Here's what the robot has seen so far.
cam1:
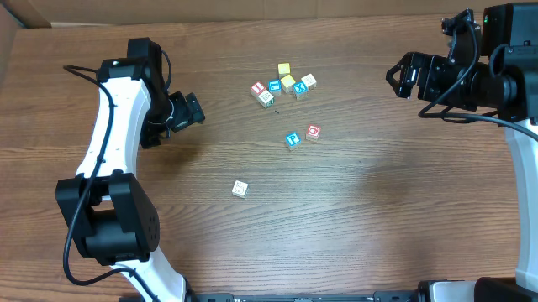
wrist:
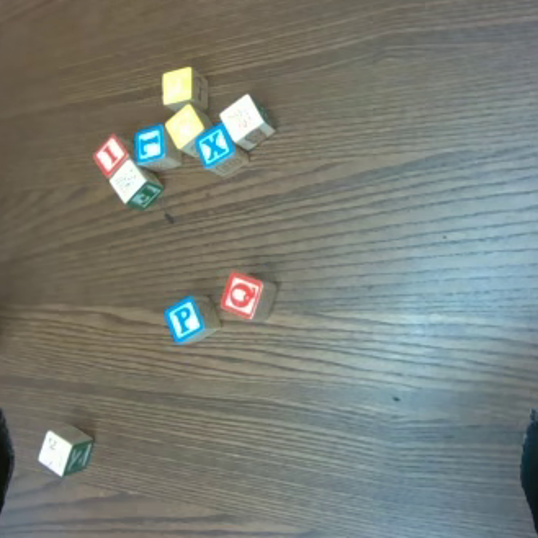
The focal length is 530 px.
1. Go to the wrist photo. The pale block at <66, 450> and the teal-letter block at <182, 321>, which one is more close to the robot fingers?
The teal-letter block
